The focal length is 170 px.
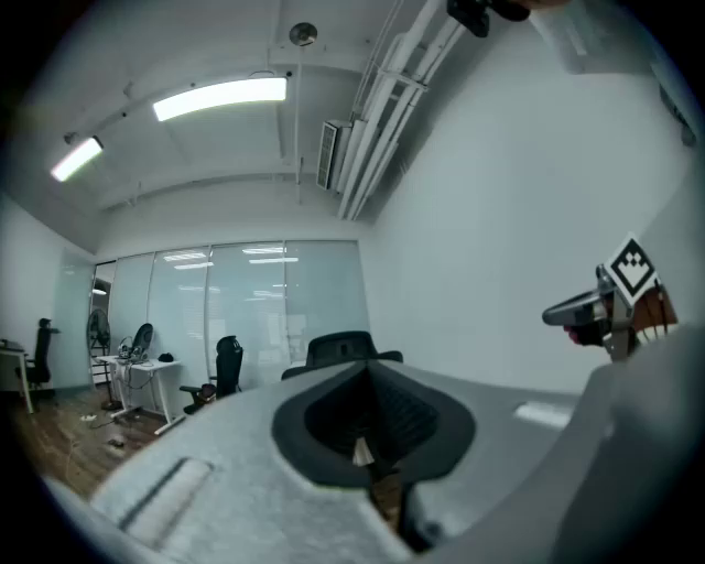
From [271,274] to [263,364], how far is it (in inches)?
44.07

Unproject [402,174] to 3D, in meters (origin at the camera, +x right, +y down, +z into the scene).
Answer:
(0.510, -1.241, 1.714)

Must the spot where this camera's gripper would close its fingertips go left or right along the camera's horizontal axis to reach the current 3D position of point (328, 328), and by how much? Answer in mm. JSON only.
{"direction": "left", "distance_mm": 390}

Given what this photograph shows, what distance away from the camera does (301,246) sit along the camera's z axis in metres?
2.23

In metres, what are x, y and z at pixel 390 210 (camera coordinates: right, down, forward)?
(0.413, -0.914, 2.055)

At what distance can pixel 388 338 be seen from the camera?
222.8cm

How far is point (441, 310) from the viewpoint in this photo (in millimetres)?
1345

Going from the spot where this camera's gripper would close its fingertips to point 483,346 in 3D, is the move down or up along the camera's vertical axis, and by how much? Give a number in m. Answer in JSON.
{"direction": "down", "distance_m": 0.398}

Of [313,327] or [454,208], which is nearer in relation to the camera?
[454,208]

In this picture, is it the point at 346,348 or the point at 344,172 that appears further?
the point at 344,172

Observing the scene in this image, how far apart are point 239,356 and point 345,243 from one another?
1.97 m

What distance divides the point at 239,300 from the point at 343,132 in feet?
7.26

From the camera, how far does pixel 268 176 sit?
88.53 inches

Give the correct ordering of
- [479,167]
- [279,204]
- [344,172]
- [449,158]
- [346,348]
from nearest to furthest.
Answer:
[346,348] < [479,167] < [449,158] < [344,172] < [279,204]

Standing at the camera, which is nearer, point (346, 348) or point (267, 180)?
point (346, 348)

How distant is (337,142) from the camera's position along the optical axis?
1423 mm

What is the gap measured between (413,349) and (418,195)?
1638 mm

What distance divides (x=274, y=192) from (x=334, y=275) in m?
1.67

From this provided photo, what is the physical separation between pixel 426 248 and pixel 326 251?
1.38m

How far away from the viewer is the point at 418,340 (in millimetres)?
1652

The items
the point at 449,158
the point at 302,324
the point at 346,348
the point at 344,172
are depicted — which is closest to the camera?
the point at 346,348

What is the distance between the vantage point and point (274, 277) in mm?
2018

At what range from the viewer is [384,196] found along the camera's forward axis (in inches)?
85.22

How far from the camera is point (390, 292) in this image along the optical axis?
2.19 m

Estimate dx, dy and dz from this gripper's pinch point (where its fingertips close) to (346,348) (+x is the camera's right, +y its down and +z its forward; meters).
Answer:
(-0.061, 0.240, 0.577)

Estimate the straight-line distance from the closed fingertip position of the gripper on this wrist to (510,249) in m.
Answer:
1.11

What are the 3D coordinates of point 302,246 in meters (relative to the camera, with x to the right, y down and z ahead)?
(-0.788, -0.487, 2.232)
